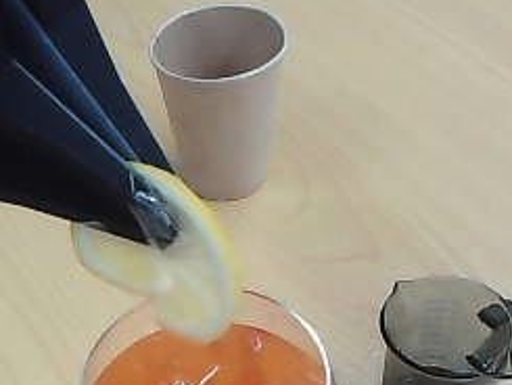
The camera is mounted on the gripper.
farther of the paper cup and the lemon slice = The paper cup
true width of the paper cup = 6 cm
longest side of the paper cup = 11 cm
